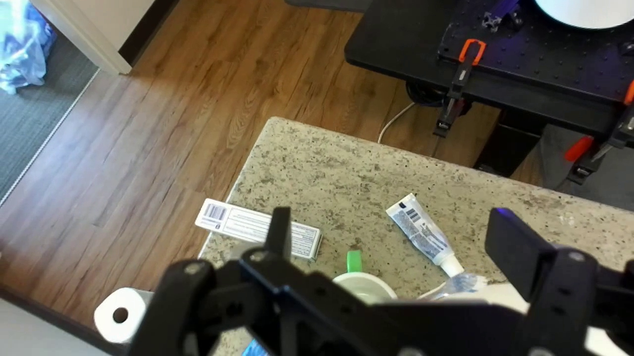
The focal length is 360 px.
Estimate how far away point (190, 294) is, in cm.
9.6
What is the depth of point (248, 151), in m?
1.449
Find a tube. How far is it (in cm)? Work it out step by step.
Position in the image: (423, 233)
Edge pixels: (416, 247), (439, 229)
Apparent span = √((439 - 416)² + (247 - 229)²) = 29 px
Physical span ≈ 3.2 cm
Depth = focal length · physical span / apparent span = 360 · 3.2 / 29 = 39.7 cm
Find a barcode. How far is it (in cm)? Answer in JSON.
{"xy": [412, 214], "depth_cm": 40.8}
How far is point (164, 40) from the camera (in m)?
1.748
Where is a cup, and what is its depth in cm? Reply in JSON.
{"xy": [364, 285], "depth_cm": 30.5}
